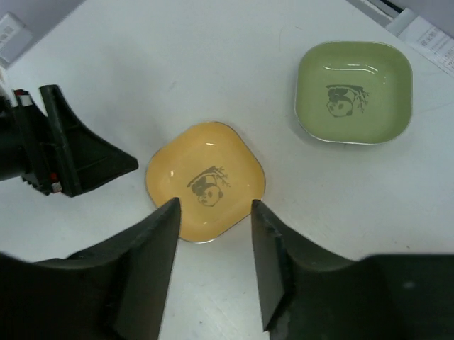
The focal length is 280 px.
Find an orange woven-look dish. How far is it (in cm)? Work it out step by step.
Pixel: (207, 168)
Endpoints: (175, 139), (236, 223)
Size in the image = √((236 - 175)² + (223 - 139)²) = 104 px
Physical size ≈ 14.2 cm
Distance = focal length · physical size / size in the image = 280 · 14.2 / 104 = 38.2 cm
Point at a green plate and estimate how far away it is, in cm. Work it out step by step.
Pixel: (355, 85)
Endpoints: (297, 89), (411, 95)
Size in the image = √((411 - 297)² + (95 - 89)²) = 114 px
Physical size ≈ 14.3 cm
Distance = focal length · physical size / size in the image = 280 · 14.3 / 114 = 35.1 cm
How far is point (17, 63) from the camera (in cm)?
49.8
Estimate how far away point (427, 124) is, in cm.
36.9
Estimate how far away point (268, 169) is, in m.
0.39
